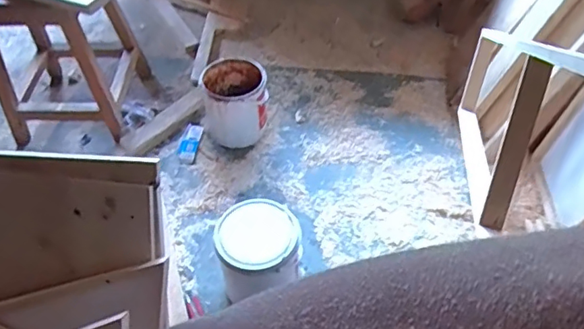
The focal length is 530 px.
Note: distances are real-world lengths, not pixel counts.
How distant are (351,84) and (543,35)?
605 millimetres

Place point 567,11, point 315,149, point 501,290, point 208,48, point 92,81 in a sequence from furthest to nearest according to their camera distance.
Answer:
point 208,48
point 315,149
point 92,81
point 567,11
point 501,290

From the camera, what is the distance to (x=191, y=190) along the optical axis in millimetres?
1474

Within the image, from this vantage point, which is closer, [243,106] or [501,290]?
[501,290]

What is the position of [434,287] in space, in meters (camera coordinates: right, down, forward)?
(0.044, 0.038, 0.166)

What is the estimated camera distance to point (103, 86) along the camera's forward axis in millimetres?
1425

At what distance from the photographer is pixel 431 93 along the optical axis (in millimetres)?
1701

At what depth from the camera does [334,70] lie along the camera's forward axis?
1776 millimetres

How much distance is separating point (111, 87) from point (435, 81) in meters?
1.002

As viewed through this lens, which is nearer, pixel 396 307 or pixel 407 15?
pixel 396 307

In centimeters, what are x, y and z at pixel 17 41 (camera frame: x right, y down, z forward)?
(-97.6, -43.8, 189.6)

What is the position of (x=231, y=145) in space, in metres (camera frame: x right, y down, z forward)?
(-0.173, -0.055, 1.526)

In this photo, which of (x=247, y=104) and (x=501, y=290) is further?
(x=247, y=104)

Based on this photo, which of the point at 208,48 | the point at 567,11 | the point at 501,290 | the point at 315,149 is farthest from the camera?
the point at 208,48

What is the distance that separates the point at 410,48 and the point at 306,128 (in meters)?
0.508

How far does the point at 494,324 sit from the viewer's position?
0.489 ft

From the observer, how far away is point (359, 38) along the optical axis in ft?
6.188

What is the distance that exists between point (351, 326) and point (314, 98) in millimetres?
1552

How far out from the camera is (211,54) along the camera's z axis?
5.950ft

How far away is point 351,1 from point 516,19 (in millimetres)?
756

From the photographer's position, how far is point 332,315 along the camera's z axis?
0.581 ft

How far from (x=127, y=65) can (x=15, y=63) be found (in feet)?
2.119

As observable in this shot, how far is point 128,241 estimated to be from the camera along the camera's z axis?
3.645ft
